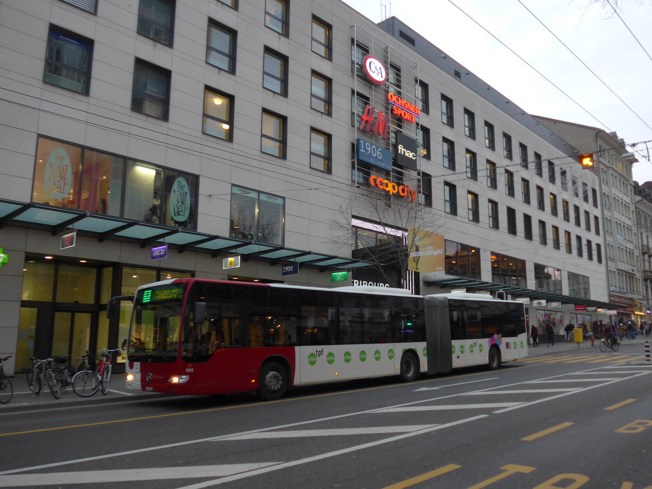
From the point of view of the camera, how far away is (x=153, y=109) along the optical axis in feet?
67.1

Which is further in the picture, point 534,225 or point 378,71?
point 534,225

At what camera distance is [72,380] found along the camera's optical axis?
13.7 m

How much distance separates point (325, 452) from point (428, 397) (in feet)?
20.2

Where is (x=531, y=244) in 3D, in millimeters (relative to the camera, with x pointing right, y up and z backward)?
(17540, 23, -44812)

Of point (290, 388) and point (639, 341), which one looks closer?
point (290, 388)

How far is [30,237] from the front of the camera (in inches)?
661

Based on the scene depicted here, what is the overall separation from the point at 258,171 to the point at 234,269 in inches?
183

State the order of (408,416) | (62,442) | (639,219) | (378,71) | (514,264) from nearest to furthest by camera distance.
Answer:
1. (62,442)
2. (408,416)
3. (378,71)
4. (514,264)
5. (639,219)

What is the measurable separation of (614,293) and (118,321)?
196ft

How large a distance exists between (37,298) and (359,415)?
1299cm

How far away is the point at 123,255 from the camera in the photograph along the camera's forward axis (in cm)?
1888

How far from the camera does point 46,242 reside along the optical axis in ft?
56.2

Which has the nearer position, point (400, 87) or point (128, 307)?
point (128, 307)

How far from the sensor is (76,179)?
58.6 ft

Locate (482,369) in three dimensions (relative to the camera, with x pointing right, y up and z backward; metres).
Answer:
(6.50, -5.19, -21.73)

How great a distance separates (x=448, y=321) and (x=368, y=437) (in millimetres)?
12176

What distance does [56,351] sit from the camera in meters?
18.2

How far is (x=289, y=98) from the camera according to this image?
2544 cm

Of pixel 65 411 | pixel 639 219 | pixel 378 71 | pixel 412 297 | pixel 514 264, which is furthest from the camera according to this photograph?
pixel 639 219

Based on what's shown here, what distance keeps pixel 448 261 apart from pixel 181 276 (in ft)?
64.0

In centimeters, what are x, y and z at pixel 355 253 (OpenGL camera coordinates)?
(150, -46, -2708)

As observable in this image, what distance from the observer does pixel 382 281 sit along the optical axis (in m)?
29.0
